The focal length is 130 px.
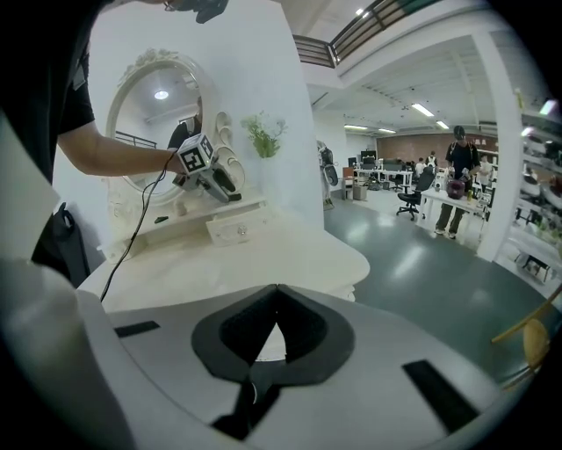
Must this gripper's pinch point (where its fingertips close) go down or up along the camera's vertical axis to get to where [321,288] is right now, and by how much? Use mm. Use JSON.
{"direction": "down", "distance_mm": 45}

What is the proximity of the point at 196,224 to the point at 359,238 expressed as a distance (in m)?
2.142

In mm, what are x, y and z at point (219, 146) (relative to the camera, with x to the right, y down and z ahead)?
(-213, -271, 412)

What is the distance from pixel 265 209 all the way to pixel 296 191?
28.3cm

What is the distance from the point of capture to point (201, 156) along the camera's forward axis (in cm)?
26.1

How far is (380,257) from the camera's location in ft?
4.677

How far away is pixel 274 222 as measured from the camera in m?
0.429

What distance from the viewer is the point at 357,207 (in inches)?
118.93

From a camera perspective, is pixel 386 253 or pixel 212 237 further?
pixel 386 253

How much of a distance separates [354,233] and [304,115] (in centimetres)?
203.8

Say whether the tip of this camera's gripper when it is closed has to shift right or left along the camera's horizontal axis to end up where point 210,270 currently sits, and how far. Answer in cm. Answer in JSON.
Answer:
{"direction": "left", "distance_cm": 13.8}

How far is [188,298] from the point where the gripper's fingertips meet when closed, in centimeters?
18.8

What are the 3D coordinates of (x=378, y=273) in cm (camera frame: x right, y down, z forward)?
(111.0, 57.2, 120.9)

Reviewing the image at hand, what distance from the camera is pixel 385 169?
390.8 centimetres

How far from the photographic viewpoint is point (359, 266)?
8.02 inches

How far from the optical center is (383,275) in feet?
3.842

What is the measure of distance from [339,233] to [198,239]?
7.087 feet

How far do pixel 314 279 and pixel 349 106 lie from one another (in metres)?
4.864

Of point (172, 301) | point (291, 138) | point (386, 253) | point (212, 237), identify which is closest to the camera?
point (172, 301)

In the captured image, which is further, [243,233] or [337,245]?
[243,233]

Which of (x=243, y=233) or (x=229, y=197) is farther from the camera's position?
(x=229, y=197)

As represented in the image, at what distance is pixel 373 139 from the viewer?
4254mm

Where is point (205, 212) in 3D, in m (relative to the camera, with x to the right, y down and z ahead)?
(-0.224, -0.031, 0.375)

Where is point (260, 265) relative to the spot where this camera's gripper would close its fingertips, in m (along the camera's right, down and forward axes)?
(-0.029, 0.032, 0.142)

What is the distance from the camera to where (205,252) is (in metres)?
0.321

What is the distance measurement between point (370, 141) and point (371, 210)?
145.02 inches

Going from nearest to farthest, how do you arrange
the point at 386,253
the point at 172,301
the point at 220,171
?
the point at 172,301 → the point at 220,171 → the point at 386,253
